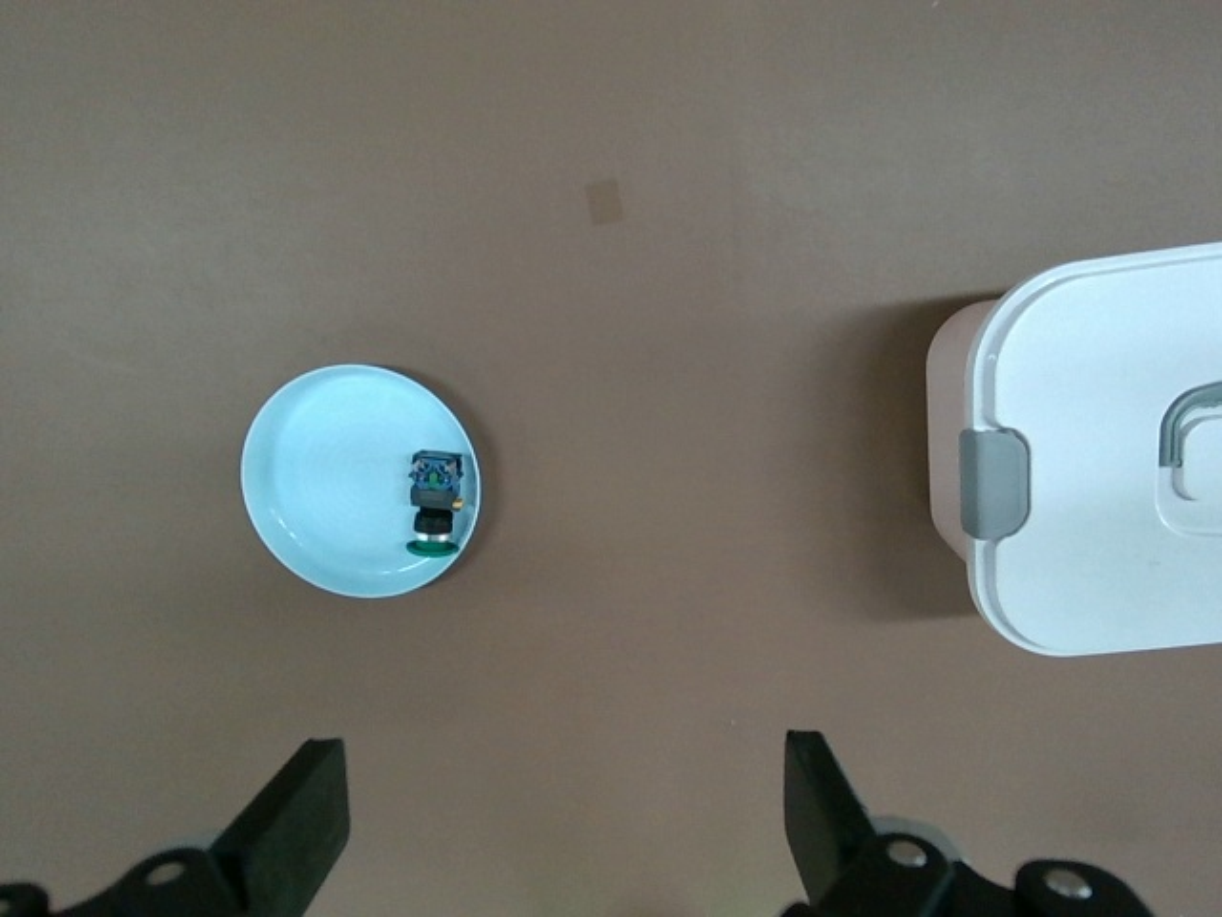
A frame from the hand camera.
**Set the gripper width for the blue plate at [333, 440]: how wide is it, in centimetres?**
About 18 centimetres.

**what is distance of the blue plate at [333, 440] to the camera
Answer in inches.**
It's 23 inches away.

